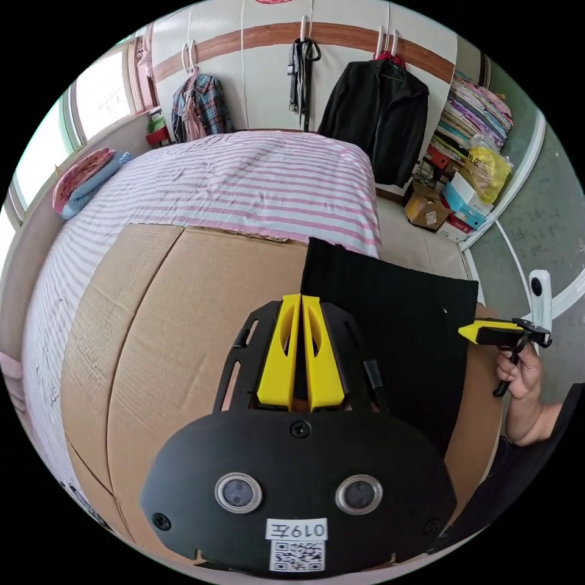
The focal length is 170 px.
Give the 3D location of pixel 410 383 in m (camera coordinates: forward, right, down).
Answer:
(0.187, 0.157, 0.117)

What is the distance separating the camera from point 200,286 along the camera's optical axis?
0.802ft

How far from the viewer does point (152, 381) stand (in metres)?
0.180

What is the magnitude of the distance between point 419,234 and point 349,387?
6.057ft

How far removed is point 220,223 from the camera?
324mm

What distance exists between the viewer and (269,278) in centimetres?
25.0

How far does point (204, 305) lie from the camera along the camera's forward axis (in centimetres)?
23.1

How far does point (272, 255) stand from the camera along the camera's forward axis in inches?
10.56

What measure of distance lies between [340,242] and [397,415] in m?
0.297

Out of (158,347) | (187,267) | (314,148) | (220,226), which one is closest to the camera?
(158,347)

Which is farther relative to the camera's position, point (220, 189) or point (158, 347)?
point (220, 189)

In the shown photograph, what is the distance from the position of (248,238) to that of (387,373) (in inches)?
11.84

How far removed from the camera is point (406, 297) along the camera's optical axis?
0.769ft

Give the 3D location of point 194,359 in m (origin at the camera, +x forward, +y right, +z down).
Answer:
(0.199, -0.136, 0.082)

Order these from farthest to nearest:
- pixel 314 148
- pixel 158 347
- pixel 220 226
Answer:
pixel 314 148 > pixel 220 226 > pixel 158 347

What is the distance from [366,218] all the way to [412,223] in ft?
4.818

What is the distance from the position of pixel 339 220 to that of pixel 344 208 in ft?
0.165

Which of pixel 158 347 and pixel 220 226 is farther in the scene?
pixel 220 226

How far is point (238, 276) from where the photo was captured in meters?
0.251

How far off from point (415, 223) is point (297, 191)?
61.49 inches

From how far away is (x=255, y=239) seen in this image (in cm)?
28.3

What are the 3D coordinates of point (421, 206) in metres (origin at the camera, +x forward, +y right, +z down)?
(1.165, 1.130, -0.810)
